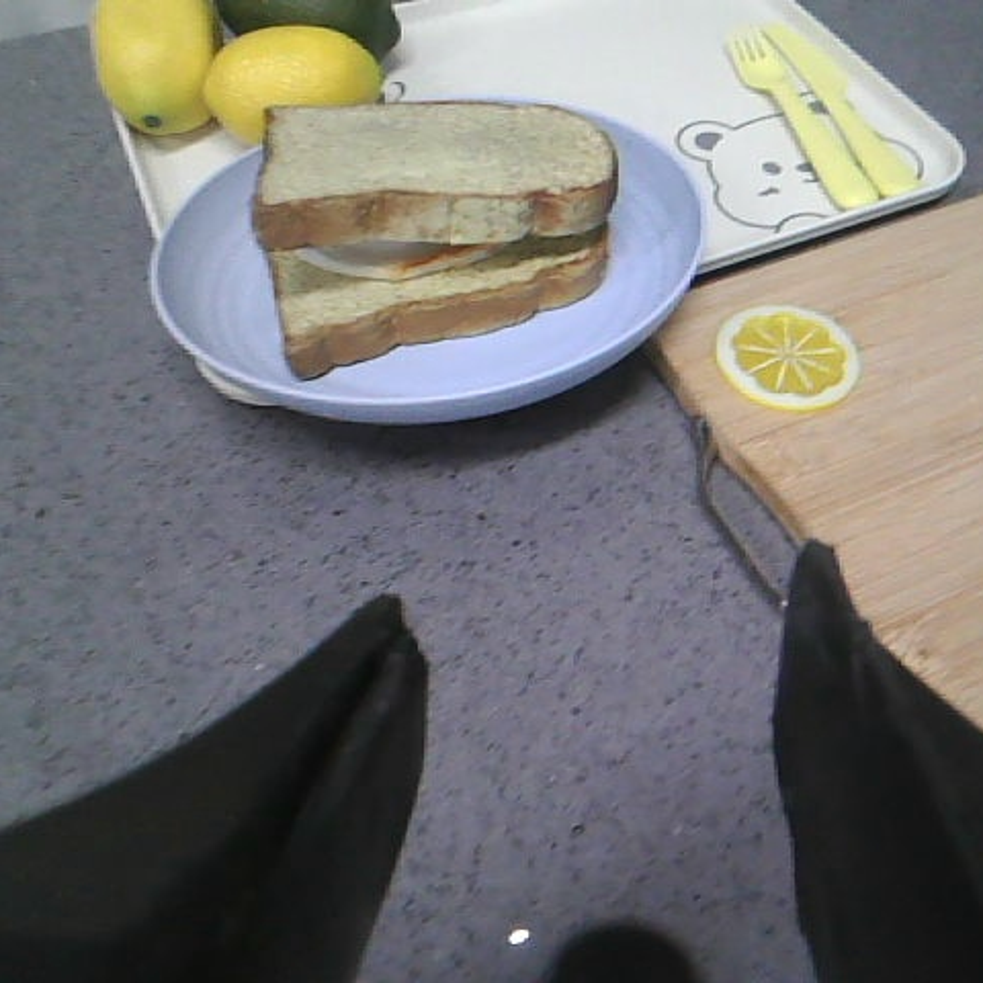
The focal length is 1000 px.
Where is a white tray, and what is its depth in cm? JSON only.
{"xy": [644, 62], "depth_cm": 57.4}
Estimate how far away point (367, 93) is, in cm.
49.7
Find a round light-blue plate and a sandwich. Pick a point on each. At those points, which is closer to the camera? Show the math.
Round light-blue plate: pixel (211, 287), depth ≈ 42.2 cm
Sandwich: pixel (416, 224), depth ≈ 37.2 cm
Compare the depths: 37.2 < 42.2
Closer to the camera: sandwich
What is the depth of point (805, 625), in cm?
11.7
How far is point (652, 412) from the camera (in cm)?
41.2
